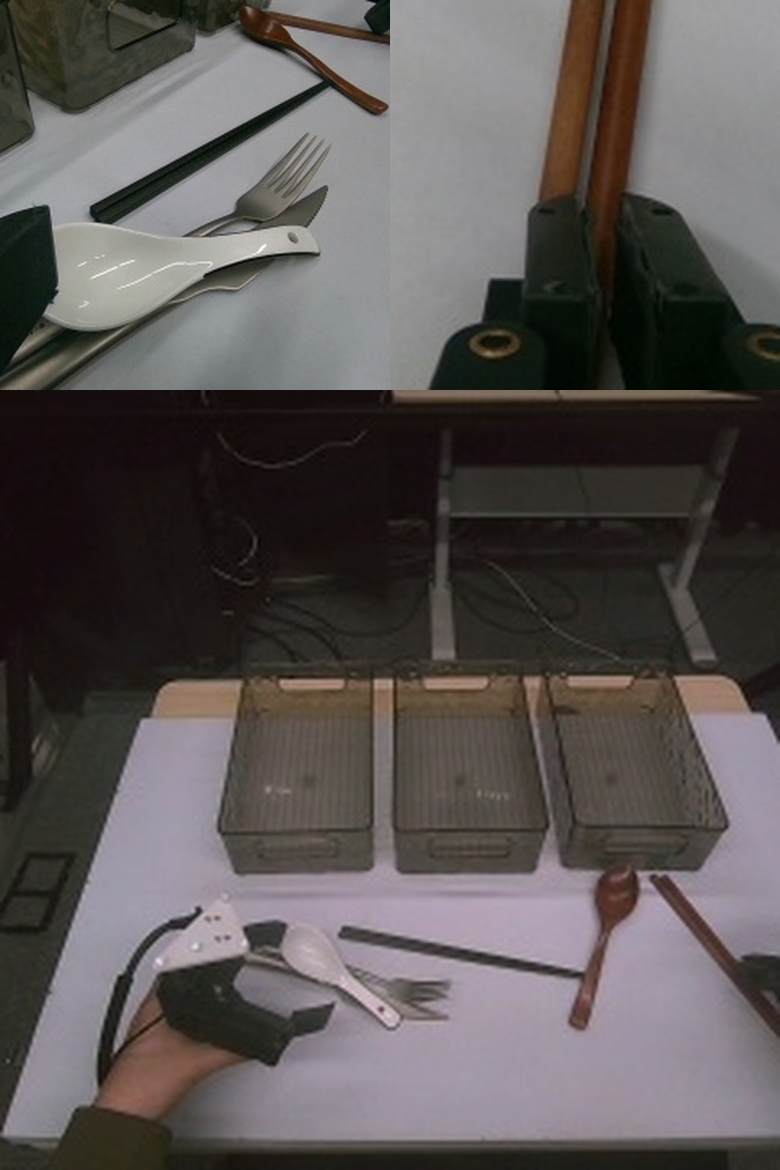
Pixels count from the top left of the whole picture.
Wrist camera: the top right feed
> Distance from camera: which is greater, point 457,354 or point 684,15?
point 684,15
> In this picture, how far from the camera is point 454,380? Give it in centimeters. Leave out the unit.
6.1
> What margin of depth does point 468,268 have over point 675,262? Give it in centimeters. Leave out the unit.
3.4
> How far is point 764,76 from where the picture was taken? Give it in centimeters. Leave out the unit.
13.4
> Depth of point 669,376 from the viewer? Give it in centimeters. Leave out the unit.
7.3
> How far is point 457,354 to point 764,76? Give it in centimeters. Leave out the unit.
9.6
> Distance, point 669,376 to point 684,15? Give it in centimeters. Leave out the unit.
9.0
